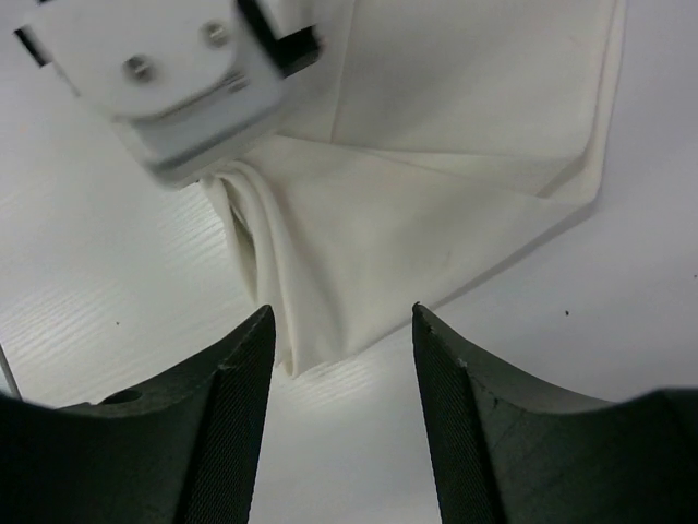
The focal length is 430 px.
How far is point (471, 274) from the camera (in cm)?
24.4
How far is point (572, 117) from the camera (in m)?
0.238
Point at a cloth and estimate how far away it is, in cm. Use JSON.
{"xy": [449, 141], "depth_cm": 24.9}
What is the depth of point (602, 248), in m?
0.233
